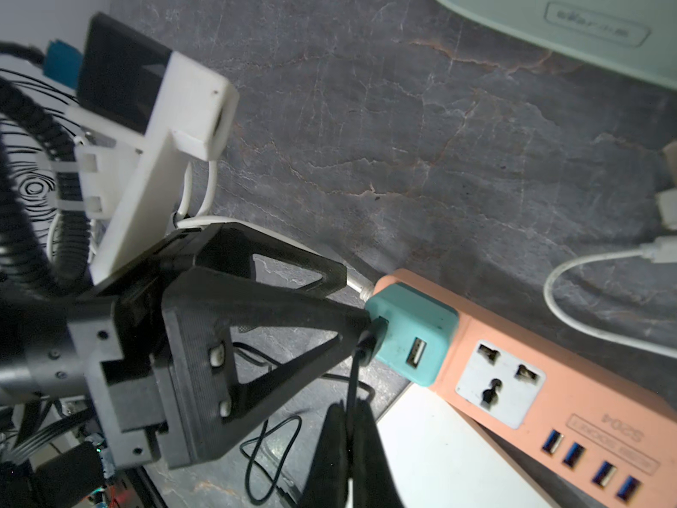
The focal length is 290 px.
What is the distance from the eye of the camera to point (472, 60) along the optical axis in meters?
0.173

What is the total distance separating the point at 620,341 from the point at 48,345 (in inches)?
10.26

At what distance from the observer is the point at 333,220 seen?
0.226 m

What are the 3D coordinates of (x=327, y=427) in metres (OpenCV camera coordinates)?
(-0.003, 0.045, 0.080)

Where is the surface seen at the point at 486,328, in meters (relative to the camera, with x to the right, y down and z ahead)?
(0.078, 0.036, 0.148)

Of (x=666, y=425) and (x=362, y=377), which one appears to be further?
(x=362, y=377)

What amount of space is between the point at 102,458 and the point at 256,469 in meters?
0.270

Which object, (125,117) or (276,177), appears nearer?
(125,117)

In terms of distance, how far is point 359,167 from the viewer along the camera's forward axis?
0.213 metres

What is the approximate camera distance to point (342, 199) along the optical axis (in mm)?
221

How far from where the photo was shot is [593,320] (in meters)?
0.152

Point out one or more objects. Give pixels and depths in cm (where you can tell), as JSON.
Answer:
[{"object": "table", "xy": [390, 152], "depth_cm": 20.1}, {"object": "thin black cable", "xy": [352, 375]}, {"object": "salmon power strip", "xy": [568, 410], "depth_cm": 13.4}]

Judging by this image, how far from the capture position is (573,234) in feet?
0.505

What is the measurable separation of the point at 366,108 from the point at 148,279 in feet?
0.558

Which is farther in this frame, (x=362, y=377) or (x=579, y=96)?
(x=362, y=377)

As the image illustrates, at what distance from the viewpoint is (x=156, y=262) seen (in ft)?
0.407

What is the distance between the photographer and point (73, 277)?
114 mm

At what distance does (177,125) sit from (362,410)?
113mm
